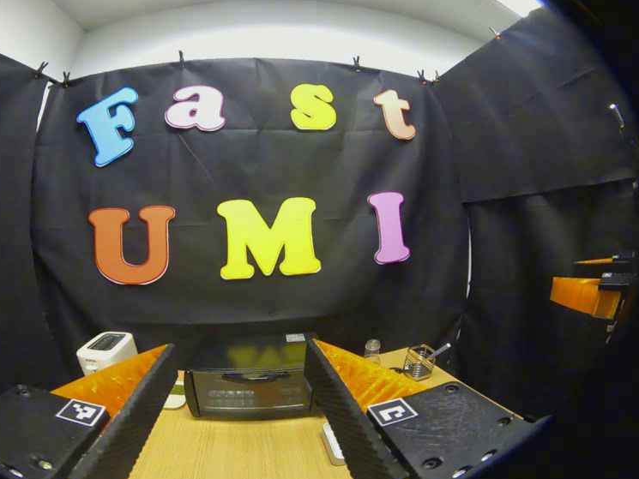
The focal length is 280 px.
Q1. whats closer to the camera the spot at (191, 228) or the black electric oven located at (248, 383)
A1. black electric oven located at (248, 383)

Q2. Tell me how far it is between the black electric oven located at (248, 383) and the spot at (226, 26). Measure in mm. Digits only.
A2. 1520

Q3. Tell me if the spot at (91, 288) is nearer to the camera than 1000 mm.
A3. yes

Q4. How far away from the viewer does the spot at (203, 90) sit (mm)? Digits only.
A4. 795

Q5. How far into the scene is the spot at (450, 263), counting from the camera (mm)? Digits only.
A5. 998

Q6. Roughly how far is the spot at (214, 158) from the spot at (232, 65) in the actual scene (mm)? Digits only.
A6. 463

